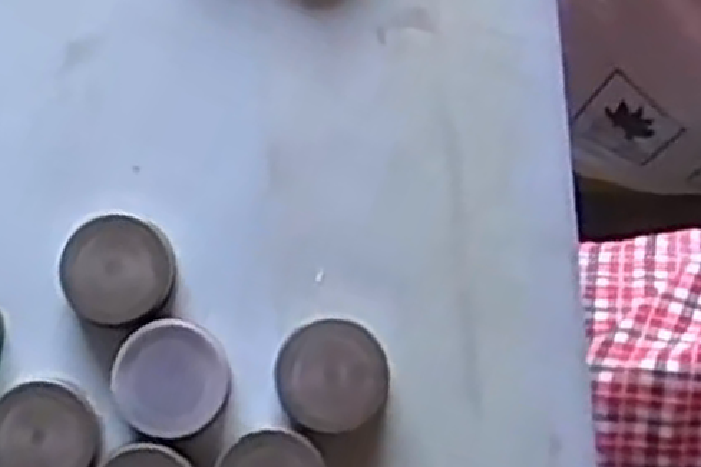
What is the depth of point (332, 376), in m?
0.328
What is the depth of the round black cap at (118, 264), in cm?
34.0
